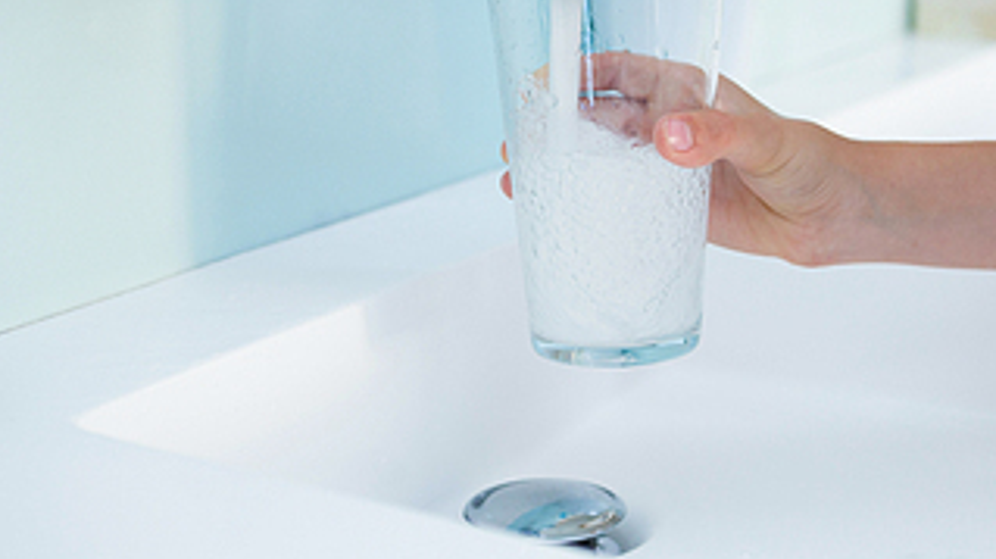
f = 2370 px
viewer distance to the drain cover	0.862 metres
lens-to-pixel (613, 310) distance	0.783 metres
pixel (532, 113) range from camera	0.791 metres
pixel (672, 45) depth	0.785 metres
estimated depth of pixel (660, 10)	0.781 metres
